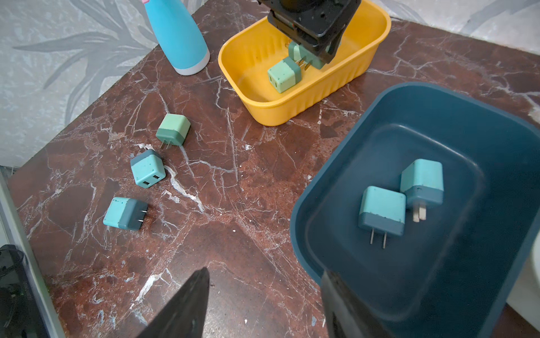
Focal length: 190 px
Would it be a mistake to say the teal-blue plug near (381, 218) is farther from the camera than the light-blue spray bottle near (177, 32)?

Yes

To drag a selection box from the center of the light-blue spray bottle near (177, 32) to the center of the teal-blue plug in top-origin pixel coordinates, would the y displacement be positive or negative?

Positive

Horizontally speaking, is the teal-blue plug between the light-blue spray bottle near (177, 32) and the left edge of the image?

No

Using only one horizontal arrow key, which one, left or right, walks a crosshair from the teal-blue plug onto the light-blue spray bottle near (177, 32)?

Left

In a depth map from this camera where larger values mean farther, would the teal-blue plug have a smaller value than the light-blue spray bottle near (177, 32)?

Yes

